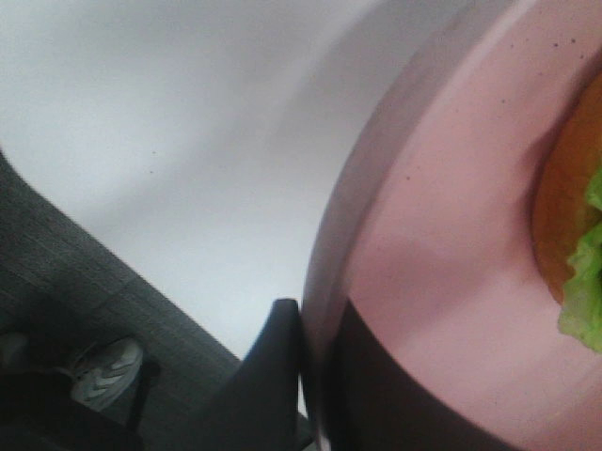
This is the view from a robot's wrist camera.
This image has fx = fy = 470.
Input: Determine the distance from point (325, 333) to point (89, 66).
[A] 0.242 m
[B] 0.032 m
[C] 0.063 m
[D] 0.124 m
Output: [D] 0.124 m
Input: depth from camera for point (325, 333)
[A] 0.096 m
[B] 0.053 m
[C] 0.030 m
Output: [A] 0.096 m
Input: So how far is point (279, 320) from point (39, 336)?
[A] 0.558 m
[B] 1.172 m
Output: [B] 1.172 m
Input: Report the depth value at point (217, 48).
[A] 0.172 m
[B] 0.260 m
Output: [A] 0.172 m
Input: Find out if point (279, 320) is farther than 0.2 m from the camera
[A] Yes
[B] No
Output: [B] No
